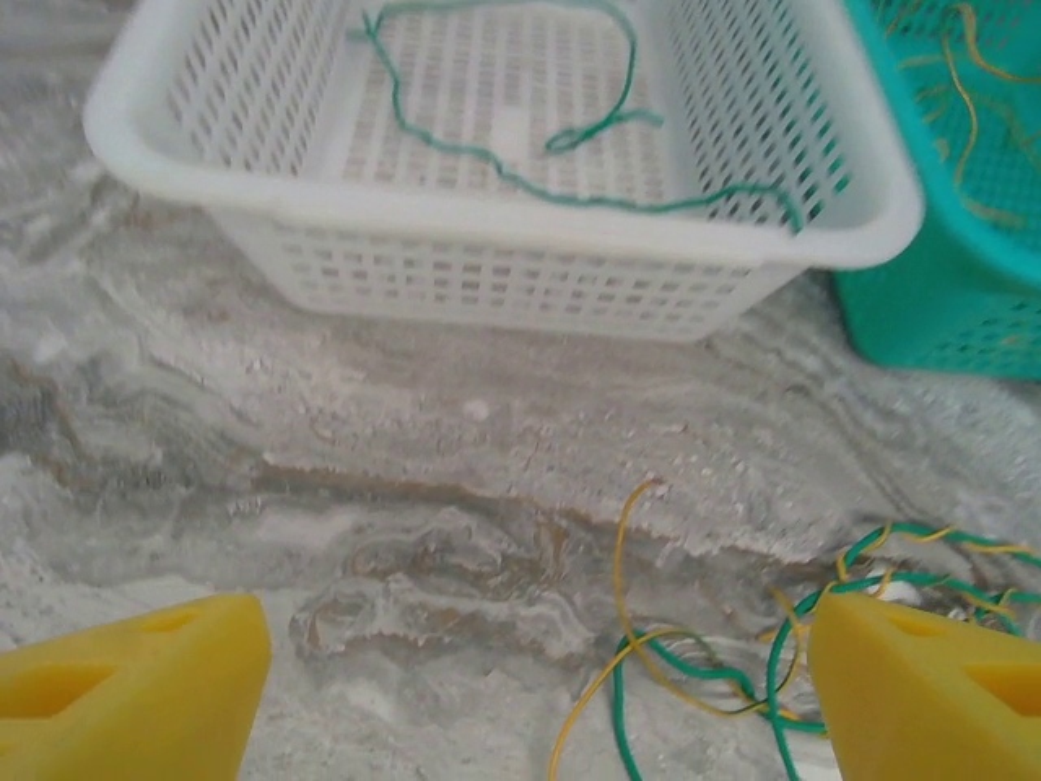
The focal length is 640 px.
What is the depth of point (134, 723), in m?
0.07
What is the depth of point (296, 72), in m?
0.30
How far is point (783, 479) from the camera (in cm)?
26.9
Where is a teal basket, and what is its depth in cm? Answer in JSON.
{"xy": [955, 305], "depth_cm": 24.1}
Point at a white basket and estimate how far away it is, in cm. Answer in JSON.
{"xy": [244, 109], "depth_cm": 25.5}
